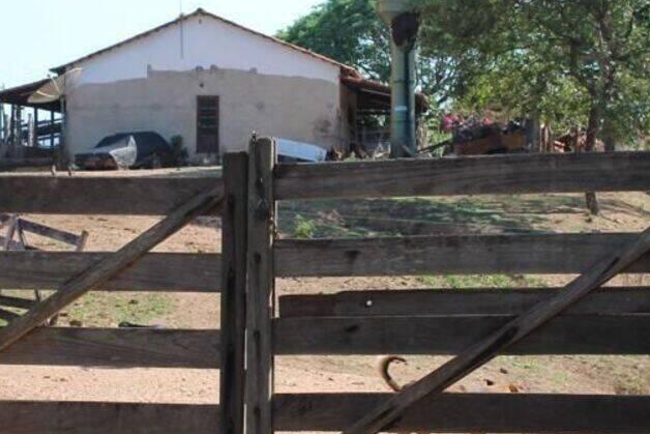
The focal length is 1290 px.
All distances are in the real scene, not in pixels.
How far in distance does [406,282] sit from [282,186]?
1288 cm

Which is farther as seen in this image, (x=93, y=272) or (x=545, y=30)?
(x=545, y=30)

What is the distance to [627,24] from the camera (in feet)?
85.8

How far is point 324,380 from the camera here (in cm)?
1280

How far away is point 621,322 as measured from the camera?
552cm

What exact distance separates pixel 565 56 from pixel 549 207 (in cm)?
321

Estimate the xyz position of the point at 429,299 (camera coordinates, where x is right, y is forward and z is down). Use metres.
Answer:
(0.46, 5.74, 0.37)

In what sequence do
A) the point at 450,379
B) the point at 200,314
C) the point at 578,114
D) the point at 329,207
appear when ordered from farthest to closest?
the point at 578,114 > the point at 329,207 > the point at 200,314 > the point at 450,379

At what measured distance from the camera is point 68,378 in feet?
40.2

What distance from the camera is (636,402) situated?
220 inches

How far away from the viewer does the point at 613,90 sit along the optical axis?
26.5m

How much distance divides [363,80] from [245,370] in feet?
121

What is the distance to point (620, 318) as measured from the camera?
552cm

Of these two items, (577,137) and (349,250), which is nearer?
(349,250)

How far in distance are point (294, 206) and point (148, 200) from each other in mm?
17852

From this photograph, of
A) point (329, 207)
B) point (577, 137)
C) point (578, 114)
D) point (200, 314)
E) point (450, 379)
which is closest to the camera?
point (450, 379)

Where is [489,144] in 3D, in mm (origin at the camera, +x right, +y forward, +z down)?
(4545, 35846, -2012)

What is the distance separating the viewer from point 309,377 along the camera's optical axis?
43.1ft

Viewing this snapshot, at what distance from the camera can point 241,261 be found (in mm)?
5739

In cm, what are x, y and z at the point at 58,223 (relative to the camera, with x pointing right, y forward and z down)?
(-493, 2366, 12)

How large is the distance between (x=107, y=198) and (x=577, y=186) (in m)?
2.12

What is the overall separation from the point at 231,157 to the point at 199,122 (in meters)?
33.8
